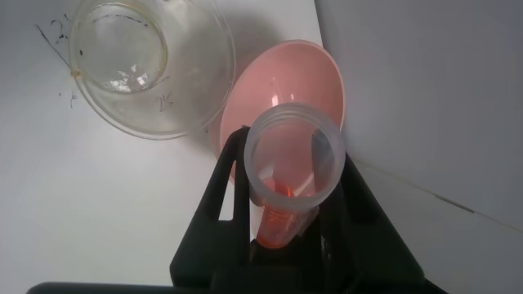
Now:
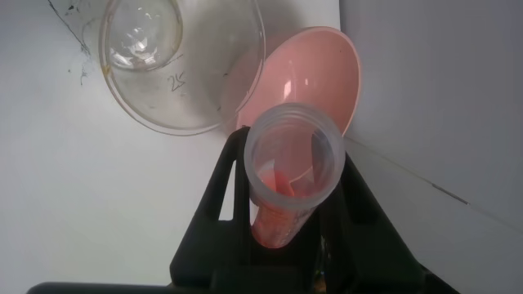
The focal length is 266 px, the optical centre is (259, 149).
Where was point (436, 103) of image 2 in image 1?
[423, 108]
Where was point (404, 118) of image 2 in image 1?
[396, 127]
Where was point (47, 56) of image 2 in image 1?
[40, 81]
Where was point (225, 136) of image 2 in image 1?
[217, 155]
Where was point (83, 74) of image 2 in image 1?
[73, 97]
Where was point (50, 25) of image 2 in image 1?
[42, 53]
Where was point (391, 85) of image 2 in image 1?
[377, 96]
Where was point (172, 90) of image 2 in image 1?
[161, 110]
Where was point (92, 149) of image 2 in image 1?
[83, 170]
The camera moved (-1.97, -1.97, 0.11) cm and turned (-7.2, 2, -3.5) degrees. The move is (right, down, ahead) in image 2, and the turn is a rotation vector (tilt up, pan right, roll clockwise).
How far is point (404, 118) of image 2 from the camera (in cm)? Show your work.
In image 1: (396, 127)
Lens distortion: small
With the camera's turn undone = (396, 127) rotated by (7.2, -2, 3.5) degrees = (389, 102)
Shift in y = 102 - 118 = -16 px
Pixels from centre = 102 - 149 = -47 px
Depth = (focal length * move down - pixels from centre * move ahead) / shift = (266 * (-1.97) - (-47) * 0.11) / (-16) = (-524.02 - (-5.17)) / (-16) = -518.85 / (-16) = 32.4 cm
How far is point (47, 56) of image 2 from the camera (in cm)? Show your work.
In image 1: (40, 81)
Lens distortion: small
With the camera's turn undone = (40, 81) rotated by (7.2, -2, 3.5) degrees = (19, 26)
Shift in y = 26 - 56 = -30 px
Pixels from centre = 26 - 149 = -123 px
Depth = (focal length * move down - pixels from centre * move ahead) / shift = (266 * (-1.97) - (-123) * 0.11) / (-30) = (-524.02 - (-13.53)) / (-30) = -510.49 / (-30) = 17.0 cm
